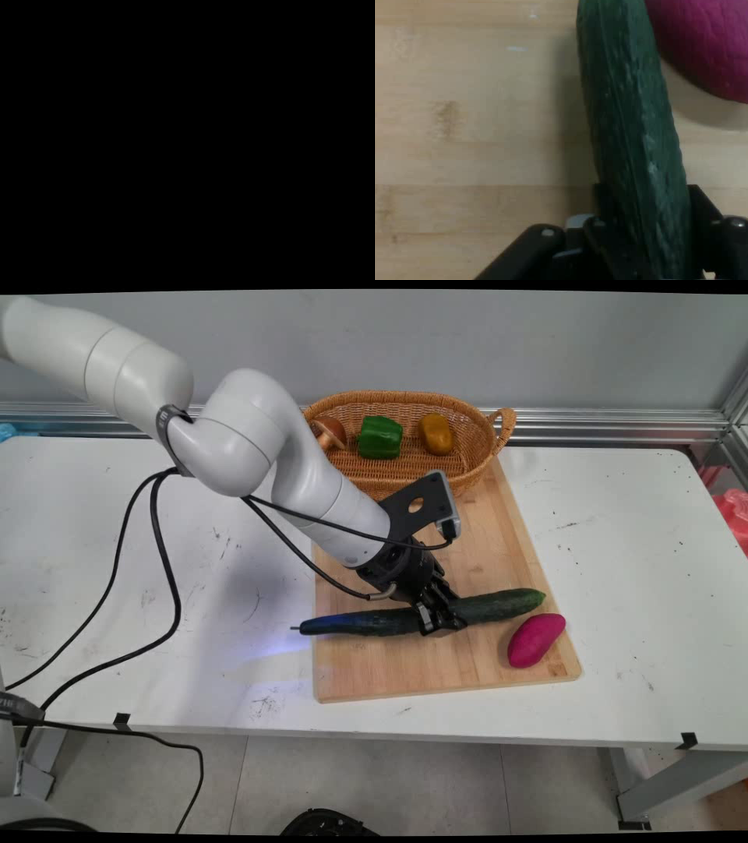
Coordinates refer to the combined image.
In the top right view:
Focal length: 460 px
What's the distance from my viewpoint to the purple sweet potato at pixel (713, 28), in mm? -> 217 mm, roughly.
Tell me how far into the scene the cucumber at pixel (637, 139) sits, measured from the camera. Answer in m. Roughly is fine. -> Estimated at 0.15 m.
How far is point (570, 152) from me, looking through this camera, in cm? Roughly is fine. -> The camera is 23 cm from point (570, 152).
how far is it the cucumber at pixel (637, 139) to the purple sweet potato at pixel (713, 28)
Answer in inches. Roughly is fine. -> My estimate is 4 in.
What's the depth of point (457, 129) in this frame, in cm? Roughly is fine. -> 24 cm.
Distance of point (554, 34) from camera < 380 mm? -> yes
